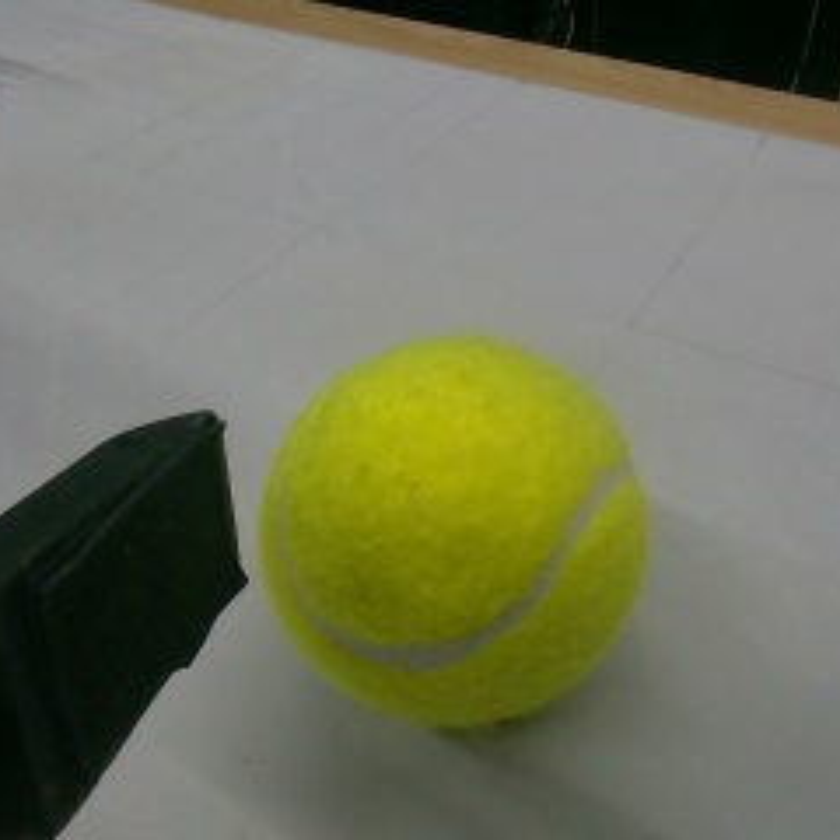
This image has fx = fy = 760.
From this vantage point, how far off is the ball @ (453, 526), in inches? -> 4.2
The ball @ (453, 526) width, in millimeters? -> 62
